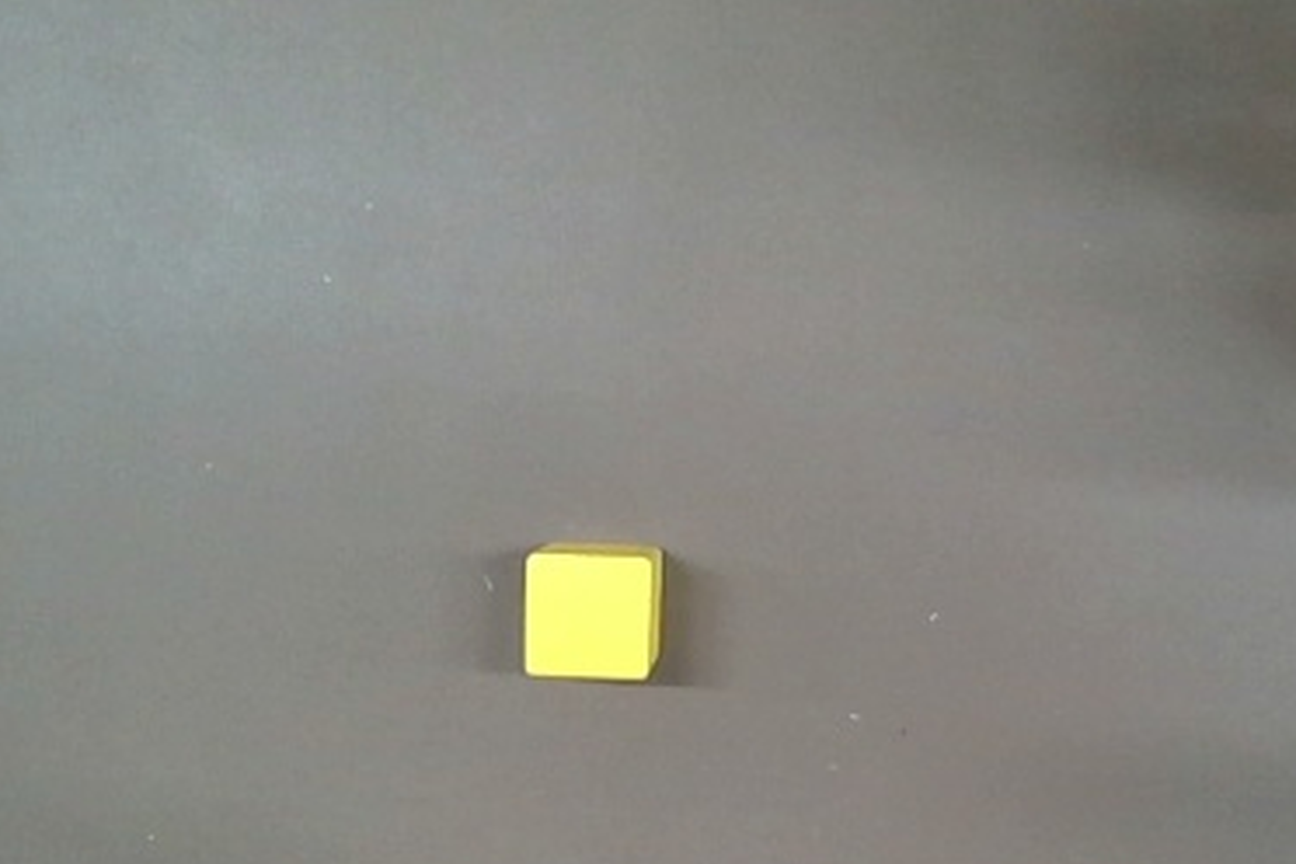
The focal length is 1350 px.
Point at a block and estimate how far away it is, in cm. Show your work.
Location: (590, 594)
Opposite edges: (527, 613), (660, 613)
Apparent span = 660 - 527 = 133 px
Physical span: about 5.2 cm
Distance from the camera = focal length * physical span / apparent span = 1350 * 5.2 / 133 = 52.8 cm
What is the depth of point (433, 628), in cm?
58.4
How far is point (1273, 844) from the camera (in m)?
0.595
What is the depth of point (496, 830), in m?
0.600
